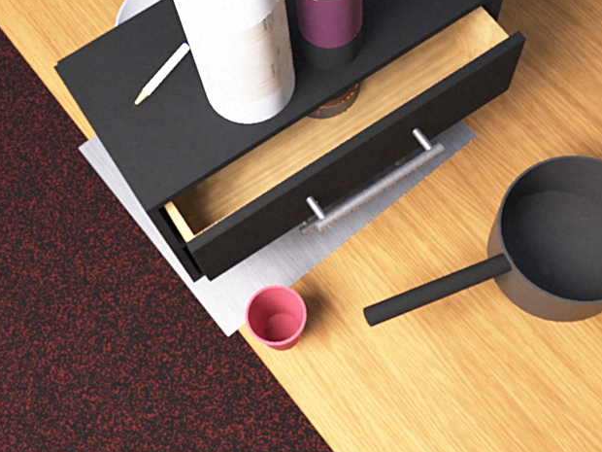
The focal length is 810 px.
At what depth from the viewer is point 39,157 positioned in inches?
81.10

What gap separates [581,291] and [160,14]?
567 millimetres

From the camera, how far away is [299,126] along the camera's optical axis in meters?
0.911

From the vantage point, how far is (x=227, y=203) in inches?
34.84

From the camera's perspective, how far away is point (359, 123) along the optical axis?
0.907 m

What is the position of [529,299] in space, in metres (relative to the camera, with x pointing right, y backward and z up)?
(0.253, -0.912, -0.082)

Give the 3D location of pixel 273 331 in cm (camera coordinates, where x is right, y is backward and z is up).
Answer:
(-3.3, -96.5, -12.5)

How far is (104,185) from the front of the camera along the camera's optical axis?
6.635ft

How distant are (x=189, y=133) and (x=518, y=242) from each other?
1.413 ft

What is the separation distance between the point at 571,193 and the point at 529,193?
1.99 inches

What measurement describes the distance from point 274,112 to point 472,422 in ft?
1.370

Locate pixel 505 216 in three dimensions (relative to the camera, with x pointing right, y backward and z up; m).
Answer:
(0.247, -0.996, 0.012)

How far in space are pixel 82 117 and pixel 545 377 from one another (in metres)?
0.669

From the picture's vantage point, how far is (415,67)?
92.7cm

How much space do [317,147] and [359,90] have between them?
3.29 inches

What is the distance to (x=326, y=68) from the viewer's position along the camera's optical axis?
79.9 cm

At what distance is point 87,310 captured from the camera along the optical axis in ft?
6.282

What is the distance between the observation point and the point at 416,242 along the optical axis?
99.6 centimetres
